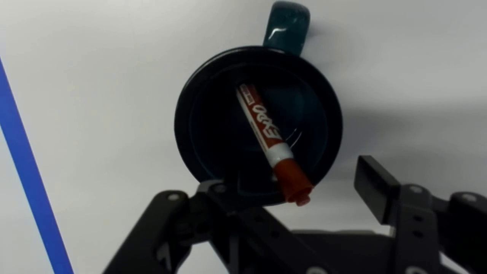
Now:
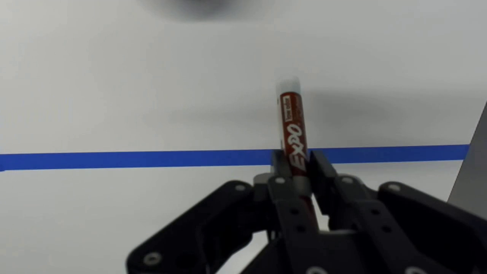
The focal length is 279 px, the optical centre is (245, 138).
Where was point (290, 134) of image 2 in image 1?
moved
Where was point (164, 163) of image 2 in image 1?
out of view
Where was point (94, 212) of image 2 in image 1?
out of view
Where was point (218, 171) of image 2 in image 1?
out of view
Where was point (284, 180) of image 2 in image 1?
on the gripper
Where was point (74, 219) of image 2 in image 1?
out of view
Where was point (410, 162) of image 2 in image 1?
out of view
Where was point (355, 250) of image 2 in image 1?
on the gripper
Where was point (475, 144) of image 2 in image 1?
out of view
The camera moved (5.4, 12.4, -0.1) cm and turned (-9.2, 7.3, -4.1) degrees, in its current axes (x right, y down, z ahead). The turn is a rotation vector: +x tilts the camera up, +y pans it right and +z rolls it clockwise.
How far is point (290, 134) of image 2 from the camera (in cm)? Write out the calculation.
Same point in image 1: it moved, so can't triangulate
Depth by eye ≈ 17.5 cm
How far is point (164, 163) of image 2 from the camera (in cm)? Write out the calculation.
Same point in image 1: out of view, so can't triangulate
Depth by eye ≈ 36.5 cm
